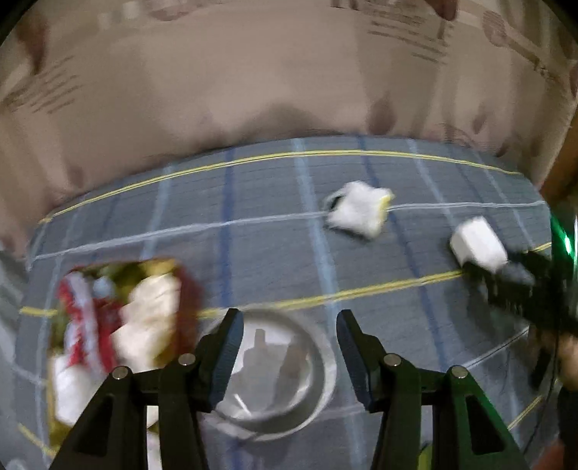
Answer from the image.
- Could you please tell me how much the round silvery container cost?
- I'm sorry, but the photo can't tell me its price.
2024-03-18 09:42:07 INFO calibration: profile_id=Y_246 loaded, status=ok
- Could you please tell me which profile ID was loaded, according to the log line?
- Y_246
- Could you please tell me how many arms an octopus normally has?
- An octopus normally has eight arms.
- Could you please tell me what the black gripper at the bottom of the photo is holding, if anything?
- Nothing, its jaws are open.
- Where along the depth axis is the surface at (471, 233), counting from the camera? No need to be exact.
- Roughly 22cm.
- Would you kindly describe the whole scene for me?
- A black two-fingered gripper reaches over a blue-grey checked surface with yellow lines. A brown box with red and white items sits on the left, next to a round silvery container, and a crumpled white item lies further back. Beige patterned fabric fills the background, and something dark is close to another white item on the right.
